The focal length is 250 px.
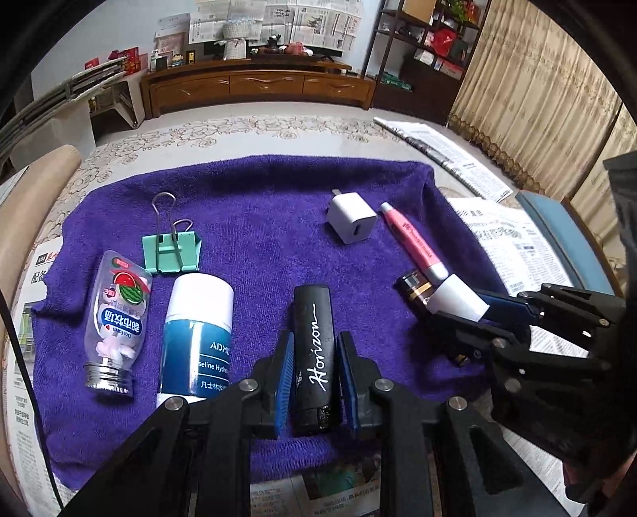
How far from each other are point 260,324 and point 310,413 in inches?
2.44

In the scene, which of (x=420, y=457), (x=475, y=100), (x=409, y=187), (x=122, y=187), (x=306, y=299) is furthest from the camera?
(x=475, y=100)

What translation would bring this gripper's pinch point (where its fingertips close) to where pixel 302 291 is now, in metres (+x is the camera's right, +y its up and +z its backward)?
(-0.006, 0.027, -0.002)

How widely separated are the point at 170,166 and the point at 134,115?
1731 mm

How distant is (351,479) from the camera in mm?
99

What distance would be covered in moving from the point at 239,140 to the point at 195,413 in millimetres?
312

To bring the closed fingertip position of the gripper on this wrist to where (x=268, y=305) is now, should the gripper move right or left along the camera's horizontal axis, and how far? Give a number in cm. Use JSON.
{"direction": "left", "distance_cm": 2.8}

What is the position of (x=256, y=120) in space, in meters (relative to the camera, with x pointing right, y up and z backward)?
(-0.090, 0.246, -0.320)

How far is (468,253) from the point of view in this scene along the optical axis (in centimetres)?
17.7

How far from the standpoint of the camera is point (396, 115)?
1837 mm

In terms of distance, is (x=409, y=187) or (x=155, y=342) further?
(x=409, y=187)

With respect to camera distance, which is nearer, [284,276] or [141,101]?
[284,276]

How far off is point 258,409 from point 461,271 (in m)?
0.19

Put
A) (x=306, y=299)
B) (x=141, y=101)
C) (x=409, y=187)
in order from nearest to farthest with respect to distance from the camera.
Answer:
(x=306, y=299) < (x=409, y=187) < (x=141, y=101)

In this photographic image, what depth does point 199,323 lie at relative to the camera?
101mm

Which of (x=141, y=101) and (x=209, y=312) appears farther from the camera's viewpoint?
(x=141, y=101)

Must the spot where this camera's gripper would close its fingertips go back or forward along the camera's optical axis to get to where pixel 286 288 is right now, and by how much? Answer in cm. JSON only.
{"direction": "forward", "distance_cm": 2.5}

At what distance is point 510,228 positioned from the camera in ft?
0.87

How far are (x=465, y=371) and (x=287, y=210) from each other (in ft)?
0.61

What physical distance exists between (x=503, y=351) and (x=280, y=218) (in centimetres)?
17.6

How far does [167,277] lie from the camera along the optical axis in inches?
5.71

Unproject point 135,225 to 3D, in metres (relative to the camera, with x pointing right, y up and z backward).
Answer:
(-0.149, 0.043, -0.161)

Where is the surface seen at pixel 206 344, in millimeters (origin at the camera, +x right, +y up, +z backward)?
(-48, -30, -98)

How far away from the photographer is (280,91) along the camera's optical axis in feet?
4.74

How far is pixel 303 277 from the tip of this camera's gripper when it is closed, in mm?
47

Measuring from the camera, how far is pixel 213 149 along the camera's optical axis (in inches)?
10.03

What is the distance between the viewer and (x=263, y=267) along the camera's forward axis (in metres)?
0.16
